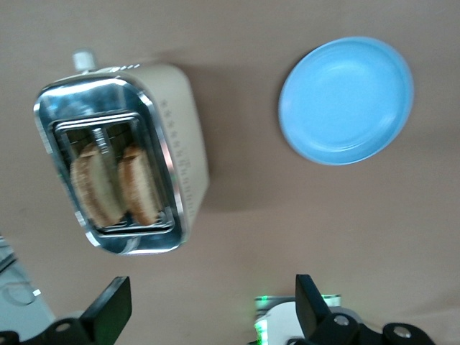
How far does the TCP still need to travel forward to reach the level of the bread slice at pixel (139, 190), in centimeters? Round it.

16cm

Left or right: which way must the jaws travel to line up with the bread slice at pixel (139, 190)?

left

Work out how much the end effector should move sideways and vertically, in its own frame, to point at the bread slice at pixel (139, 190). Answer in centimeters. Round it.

10cm to the left, 3cm up

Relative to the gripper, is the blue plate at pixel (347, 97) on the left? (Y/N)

N

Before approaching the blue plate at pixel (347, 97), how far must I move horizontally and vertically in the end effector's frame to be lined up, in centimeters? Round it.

19cm to the right, 16cm up

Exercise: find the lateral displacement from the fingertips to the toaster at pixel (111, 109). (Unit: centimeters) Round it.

13cm to the left

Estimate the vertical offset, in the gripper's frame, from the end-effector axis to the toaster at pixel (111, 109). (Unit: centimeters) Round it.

12cm up

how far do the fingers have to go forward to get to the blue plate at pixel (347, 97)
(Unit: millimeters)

295mm

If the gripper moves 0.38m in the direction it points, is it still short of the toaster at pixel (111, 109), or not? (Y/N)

N

